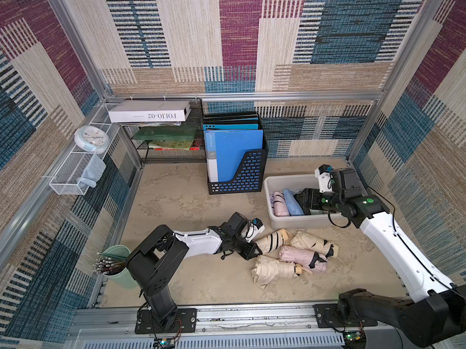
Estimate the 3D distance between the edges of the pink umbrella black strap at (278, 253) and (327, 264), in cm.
18.5
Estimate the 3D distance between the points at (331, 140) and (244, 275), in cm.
82.9
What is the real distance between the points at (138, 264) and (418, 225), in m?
0.946
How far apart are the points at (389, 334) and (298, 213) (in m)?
0.483
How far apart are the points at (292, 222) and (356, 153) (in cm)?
61.7
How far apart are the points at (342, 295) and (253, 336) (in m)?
0.320
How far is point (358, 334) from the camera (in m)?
0.751
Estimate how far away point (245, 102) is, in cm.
101.0
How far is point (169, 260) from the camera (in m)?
0.472
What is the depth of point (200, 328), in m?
0.737
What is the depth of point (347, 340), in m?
0.734
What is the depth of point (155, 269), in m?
0.475
